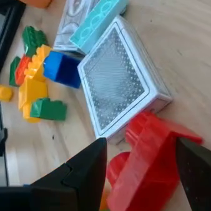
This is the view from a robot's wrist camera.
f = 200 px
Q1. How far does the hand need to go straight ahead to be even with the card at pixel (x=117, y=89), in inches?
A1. 2.2 in

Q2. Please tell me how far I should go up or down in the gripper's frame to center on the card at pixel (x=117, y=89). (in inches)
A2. 0.6 in up

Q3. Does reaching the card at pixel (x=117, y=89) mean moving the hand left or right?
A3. left

